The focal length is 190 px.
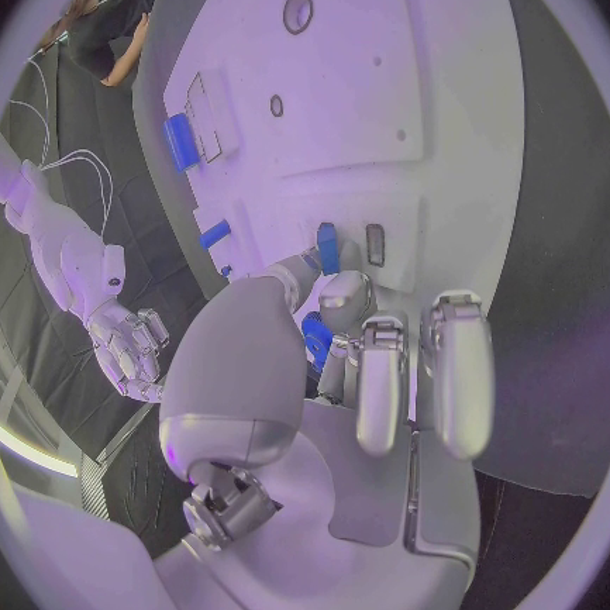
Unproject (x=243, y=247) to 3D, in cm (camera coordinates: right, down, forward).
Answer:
(-7.8, -5.7, 22.6)

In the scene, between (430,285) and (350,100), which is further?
(430,285)

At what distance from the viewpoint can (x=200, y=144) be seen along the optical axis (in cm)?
17.1

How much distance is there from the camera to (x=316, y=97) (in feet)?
0.27

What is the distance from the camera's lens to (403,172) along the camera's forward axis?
84 mm

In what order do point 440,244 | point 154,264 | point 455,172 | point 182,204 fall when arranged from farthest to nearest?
1. point 154,264
2. point 182,204
3. point 440,244
4. point 455,172

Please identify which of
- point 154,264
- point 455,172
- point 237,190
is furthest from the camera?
point 154,264

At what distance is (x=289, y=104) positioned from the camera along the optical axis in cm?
9.5

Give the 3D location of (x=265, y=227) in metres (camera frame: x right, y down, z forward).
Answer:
(-0.042, -0.065, 0.191)

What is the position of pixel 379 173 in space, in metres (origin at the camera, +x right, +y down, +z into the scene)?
(0.042, -0.059, 0.093)

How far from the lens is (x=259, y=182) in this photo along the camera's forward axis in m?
0.16

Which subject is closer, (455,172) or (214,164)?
(455,172)

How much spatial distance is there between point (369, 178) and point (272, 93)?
0.08 metres

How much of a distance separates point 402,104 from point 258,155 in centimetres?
12.0

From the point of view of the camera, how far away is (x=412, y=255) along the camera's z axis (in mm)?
100

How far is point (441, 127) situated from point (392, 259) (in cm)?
6.8

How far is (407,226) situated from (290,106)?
94 millimetres

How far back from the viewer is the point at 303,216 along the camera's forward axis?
0.473 ft

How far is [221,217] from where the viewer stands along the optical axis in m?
0.23

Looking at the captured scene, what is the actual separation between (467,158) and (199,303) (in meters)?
1.45

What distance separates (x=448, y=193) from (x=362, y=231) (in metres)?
0.06

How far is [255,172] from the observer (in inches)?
6.13

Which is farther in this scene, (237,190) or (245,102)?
(237,190)
